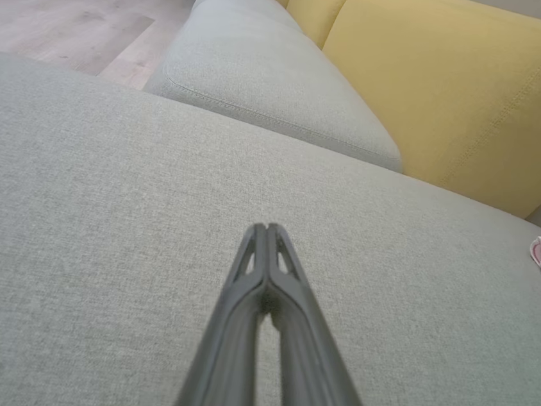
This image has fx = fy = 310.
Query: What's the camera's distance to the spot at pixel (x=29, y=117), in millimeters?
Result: Close to 256 mm.
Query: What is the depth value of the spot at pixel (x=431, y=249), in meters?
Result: Approximately 0.318 m.
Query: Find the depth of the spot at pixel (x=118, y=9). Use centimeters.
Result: Roughly 190.5 cm from the viewpoint.
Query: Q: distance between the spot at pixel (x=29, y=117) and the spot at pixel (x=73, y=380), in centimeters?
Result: 22.6 cm
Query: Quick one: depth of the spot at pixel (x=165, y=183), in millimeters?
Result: Its depth is about 249 mm.
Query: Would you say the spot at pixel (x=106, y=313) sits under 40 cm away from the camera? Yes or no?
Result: Yes
